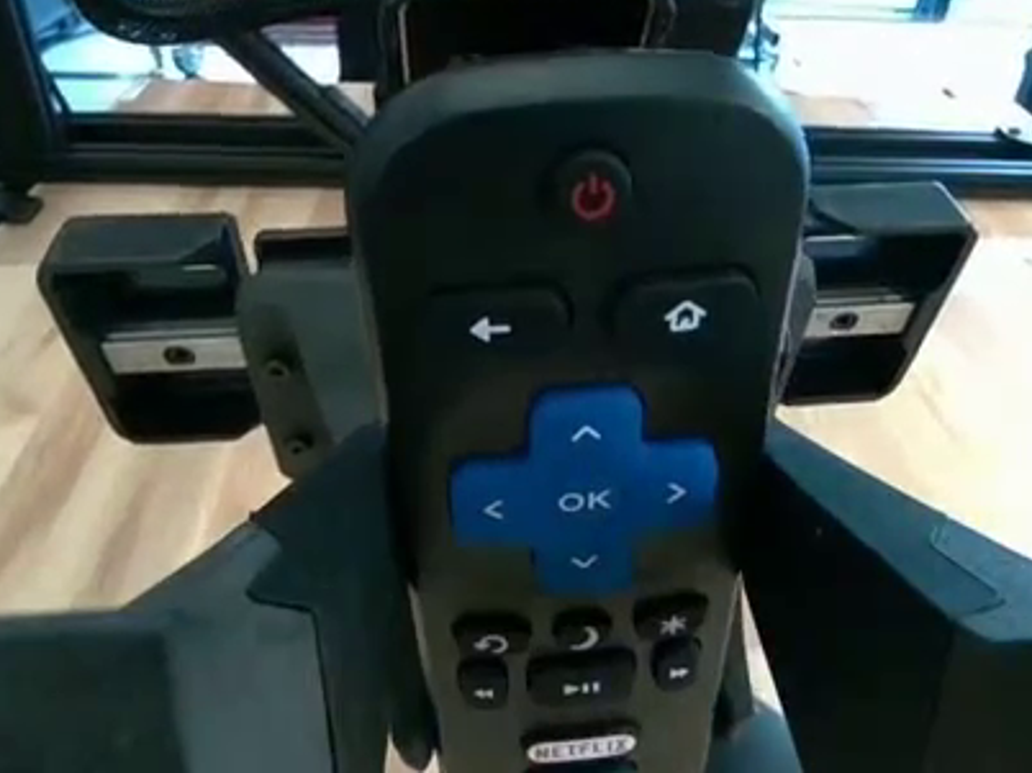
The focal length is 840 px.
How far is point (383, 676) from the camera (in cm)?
8.5
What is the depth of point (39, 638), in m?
0.036
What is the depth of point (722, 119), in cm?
7.0
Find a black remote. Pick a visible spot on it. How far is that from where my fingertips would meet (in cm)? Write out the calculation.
Where the fingertips would meet: pixel (591, 456), depth ≈ 10.9 cm
Black remote: pixel (578, 181), depth ≈ 7.2 cm
Forward = object depth - fingertip depth = 7.2 - 10.9 = -3.7 cm
Right of the fingertips ≈ -0.5 cm
Down from the fingertips ≈ -3.0 cm
Straight-line distance = √(forward² + right² + down²) = √((-3.7)² + (-0.5)² + (-3.0)²) = 4.8 cm
